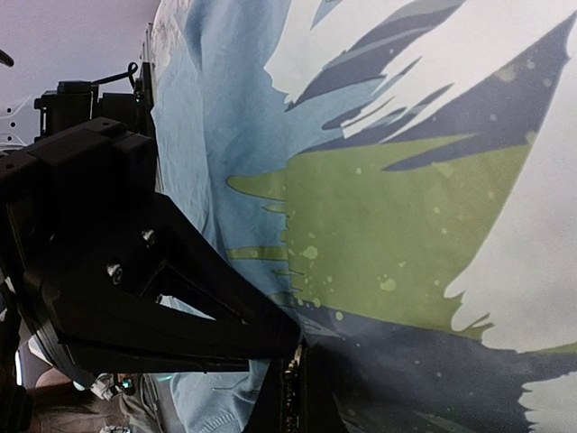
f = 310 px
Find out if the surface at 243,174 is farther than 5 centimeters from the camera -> yep
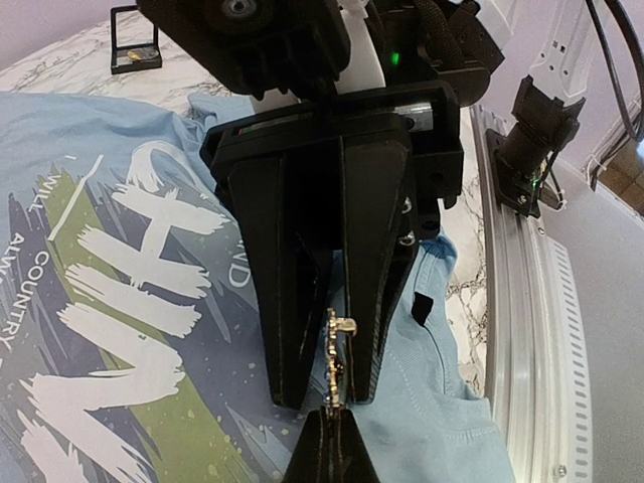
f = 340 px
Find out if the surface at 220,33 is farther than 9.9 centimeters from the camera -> nope
